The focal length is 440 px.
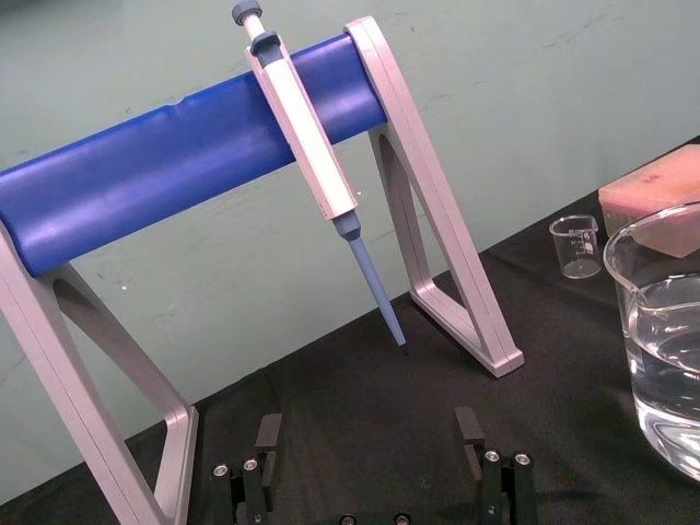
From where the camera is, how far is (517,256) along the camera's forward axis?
1.388 ft

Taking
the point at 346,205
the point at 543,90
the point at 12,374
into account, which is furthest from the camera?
the point at 543,90

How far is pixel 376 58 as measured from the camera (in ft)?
0.900

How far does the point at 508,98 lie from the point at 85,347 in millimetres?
788

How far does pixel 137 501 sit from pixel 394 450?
0.164m

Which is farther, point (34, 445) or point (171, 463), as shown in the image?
point (34, 445)

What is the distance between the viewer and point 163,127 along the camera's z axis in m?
0.264

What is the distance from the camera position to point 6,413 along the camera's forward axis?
0.662m

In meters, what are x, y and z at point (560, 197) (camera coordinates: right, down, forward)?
(0.403, -0.128, 0.842)

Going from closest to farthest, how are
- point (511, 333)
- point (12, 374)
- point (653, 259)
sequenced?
point (653, 259) < point (511, 333) < point (12, 374)

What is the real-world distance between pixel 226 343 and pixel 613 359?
0.580 meters

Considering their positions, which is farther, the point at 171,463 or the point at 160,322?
the point at 160,322

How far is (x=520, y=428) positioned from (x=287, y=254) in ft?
1.611

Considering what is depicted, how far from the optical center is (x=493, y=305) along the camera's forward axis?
29.6 cm

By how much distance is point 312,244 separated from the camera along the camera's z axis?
2.305 ft

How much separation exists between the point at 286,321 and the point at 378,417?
435 mm

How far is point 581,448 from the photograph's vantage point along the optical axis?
9.39 inches

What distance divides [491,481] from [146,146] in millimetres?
255

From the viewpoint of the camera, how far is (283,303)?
0.722m

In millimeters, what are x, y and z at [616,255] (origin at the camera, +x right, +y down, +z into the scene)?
(122, -3, 201)

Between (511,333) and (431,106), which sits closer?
(511,333)

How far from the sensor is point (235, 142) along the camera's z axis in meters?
0.275

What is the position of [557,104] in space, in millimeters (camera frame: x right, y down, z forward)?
(364, -284, 772)
